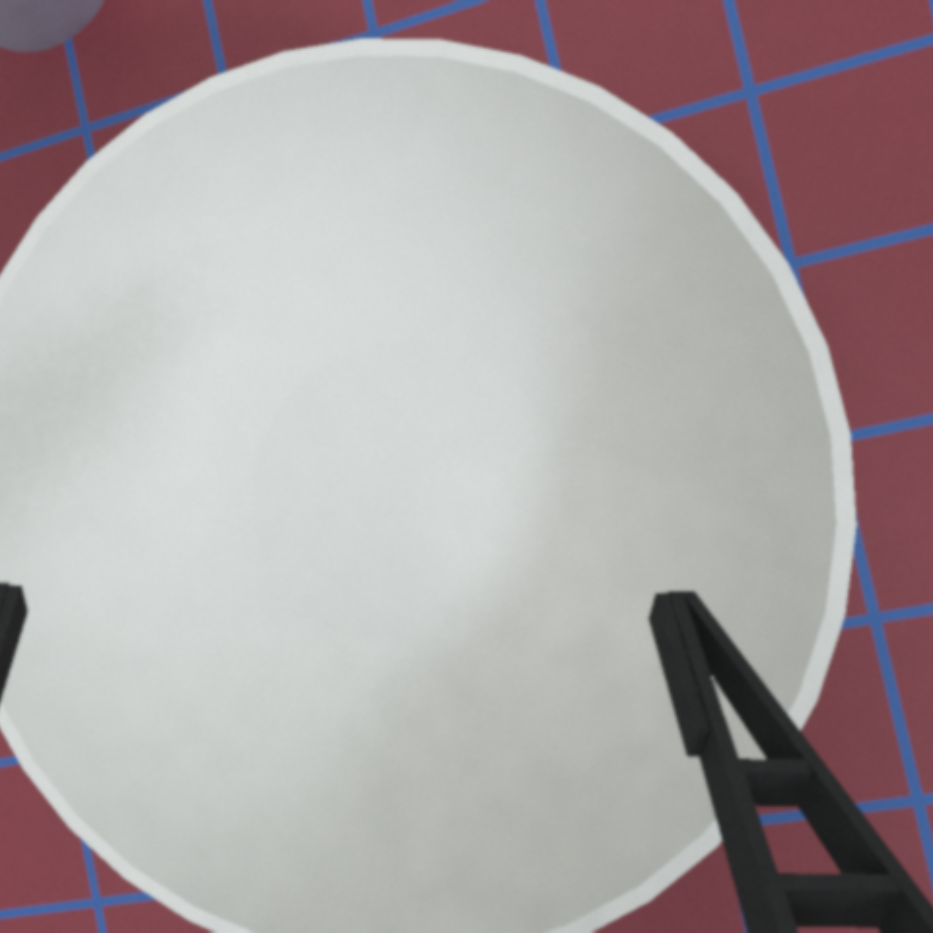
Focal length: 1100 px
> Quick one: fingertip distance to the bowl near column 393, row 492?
It's 12.5 cm.
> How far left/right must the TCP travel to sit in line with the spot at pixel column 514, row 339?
Maybe 3.9 cm right.
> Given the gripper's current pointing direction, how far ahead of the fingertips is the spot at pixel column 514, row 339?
About 11.8 cm, forward only.
